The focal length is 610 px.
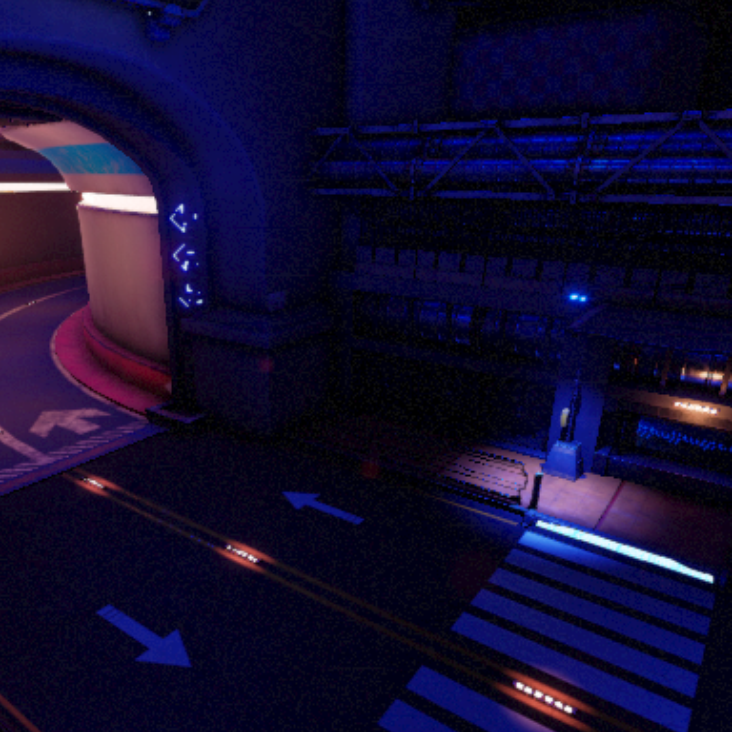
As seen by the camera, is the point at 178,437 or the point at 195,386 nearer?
the point at 178,437

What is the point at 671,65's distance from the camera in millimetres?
20991

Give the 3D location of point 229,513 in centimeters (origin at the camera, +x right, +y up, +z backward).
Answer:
(-408, -440, -1741)

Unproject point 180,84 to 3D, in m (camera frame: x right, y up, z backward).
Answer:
(-5.21, 7.68, -17.00)

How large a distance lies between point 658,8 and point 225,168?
14.1 m

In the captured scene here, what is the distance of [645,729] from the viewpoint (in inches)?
438

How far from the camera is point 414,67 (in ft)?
76.0

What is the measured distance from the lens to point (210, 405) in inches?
933

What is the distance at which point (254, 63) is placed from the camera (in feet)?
62.9

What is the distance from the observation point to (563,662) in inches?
495

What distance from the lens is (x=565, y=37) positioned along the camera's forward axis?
21.5 metres

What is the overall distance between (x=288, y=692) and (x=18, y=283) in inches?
2074

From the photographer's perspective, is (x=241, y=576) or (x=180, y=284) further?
(x=180, y=284)

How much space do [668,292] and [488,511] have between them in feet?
26.5

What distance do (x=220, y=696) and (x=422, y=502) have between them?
29.8 ft

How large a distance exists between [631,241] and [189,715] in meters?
18.4

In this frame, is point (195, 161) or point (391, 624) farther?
point (195, 161)

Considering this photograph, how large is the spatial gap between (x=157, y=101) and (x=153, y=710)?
53.9 feet

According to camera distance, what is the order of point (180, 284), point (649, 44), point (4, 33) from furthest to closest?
point (180, 284)
point (649, 44)
point (4, 33)

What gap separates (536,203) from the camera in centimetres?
2191

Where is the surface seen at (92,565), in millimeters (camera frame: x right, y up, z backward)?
(-7031, -5115, -14665)

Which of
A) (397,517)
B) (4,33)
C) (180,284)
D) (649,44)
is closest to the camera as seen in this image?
(4,33)

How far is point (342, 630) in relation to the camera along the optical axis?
42.8ft
